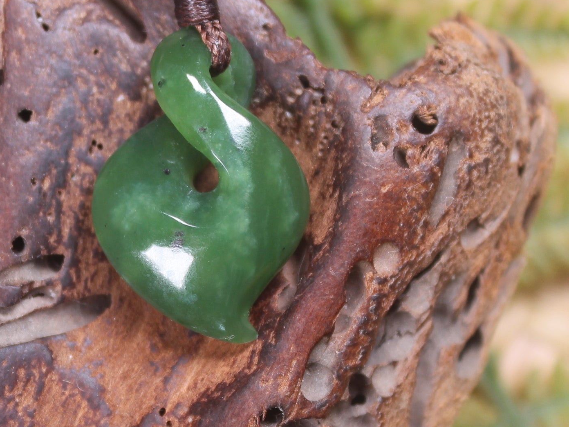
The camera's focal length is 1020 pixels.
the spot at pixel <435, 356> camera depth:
13 centimetres
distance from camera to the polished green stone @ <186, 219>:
11 centimetres
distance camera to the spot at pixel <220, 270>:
11 centimetres
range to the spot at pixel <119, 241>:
12 centimetres
